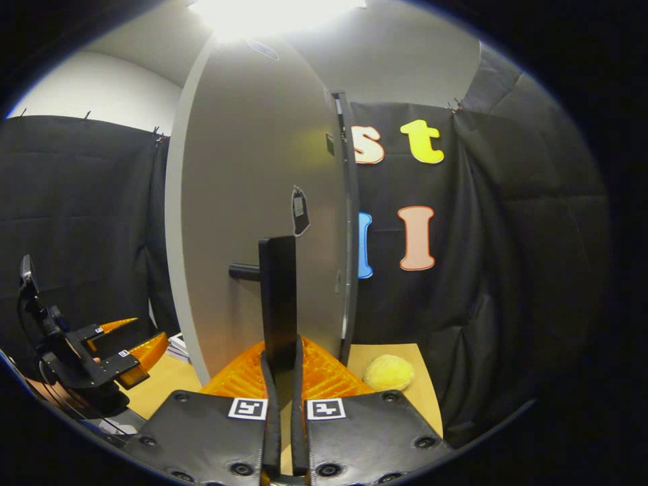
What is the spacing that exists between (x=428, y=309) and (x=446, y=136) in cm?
83.2

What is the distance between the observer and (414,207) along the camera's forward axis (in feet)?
2.515

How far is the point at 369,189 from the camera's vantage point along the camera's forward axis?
2.560ft

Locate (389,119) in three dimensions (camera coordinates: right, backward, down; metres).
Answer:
(0.308, -0.762, -0.600)

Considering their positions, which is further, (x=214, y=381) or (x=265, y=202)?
(x=265, y=202)

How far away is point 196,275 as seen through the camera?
9.0 centimetres

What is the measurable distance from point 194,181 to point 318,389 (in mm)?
127

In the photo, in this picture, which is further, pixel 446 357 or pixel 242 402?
pixel 446 357

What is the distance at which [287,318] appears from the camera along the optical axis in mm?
117

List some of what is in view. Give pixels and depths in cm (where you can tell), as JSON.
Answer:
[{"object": "black vertical door handle", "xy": [277, 297], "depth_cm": 11.0}, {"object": "table", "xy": [424, 388]}, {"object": "yellow sponge-like ball", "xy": [387, 372]}]

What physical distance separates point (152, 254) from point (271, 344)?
102.1 centimetres

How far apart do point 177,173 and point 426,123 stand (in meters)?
1.019

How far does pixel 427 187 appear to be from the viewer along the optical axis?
757mm

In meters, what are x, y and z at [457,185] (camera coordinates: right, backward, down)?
(0.563, -0.737, -0.262)

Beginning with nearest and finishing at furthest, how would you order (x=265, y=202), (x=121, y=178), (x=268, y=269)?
(x=268, y=269) → (x=265, y=202) → (x=121, y=178)

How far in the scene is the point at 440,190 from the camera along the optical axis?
2.460ft

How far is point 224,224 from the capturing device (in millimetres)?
107

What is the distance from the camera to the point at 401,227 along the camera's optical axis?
2.542ft
